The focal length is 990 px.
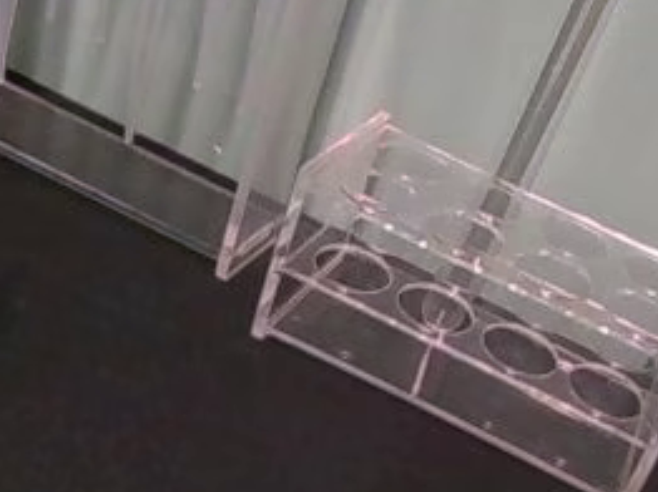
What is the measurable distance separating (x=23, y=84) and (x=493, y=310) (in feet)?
0.831

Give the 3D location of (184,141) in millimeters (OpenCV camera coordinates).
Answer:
(-66, -49, 484)

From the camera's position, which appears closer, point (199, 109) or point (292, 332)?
point (292, 332)

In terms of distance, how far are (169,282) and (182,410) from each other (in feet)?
0.228

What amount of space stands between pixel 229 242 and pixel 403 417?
9.9cm

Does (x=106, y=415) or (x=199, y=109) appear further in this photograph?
(x=199, y=109)

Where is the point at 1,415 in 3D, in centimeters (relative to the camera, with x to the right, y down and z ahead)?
(-9.8, 5.2, 32.6)

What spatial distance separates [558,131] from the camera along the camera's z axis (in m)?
0.403

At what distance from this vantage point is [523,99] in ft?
1.329

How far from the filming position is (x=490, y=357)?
0.395 m

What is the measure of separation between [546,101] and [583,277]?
3.05 inches

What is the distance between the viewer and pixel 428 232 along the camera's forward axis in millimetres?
428

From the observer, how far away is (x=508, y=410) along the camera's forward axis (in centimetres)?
37.5

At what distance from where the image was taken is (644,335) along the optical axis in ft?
1.334

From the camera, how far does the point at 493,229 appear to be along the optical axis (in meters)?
0.421

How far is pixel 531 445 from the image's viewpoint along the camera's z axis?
364mm

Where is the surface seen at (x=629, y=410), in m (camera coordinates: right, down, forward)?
(0.122, 0.067, 0.391)

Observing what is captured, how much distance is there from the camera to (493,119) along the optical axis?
41.5cm

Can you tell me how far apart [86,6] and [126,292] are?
0.161m
